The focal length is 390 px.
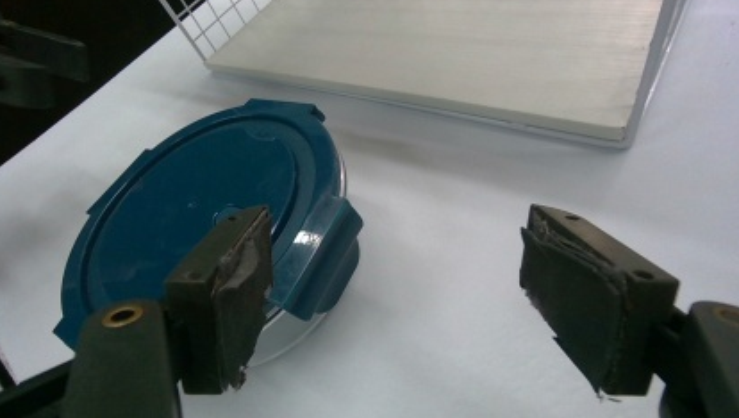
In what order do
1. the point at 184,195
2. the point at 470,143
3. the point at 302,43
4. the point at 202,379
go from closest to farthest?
the point at 202,379 < the point at 184,195 < the point at 470,143 < the point at 302,43

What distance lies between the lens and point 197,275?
0.068 metres

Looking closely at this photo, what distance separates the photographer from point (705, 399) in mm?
55

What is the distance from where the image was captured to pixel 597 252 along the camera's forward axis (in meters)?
0.076

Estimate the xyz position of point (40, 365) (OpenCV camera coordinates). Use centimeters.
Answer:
(-21.4, 10.1, 24.8)

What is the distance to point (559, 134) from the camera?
22.6 centimetres

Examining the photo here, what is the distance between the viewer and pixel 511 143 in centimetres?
23.6

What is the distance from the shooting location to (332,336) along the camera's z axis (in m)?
0.200

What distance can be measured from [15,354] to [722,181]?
43.1 cm

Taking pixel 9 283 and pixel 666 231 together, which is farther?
pixel 9 283

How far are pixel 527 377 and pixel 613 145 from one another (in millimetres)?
133

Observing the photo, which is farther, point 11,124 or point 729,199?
point 11,124

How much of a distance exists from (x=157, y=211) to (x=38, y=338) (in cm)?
15.5

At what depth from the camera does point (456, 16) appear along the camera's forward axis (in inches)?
12.23

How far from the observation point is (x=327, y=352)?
0.196 m

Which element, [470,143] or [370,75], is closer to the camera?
[470,143]

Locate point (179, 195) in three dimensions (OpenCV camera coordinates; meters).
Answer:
(-0.102, -0.007, 0.207)

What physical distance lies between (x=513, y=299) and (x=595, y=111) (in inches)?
4.53

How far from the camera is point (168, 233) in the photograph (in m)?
0.195

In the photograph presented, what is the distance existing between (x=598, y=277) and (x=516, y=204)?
0.144 m

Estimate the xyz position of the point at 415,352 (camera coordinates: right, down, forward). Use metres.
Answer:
(0.021, 0.068, 0.184)

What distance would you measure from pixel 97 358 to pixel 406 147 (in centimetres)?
22.5

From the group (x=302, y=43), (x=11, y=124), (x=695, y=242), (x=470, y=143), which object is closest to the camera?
(x=695, y=242)
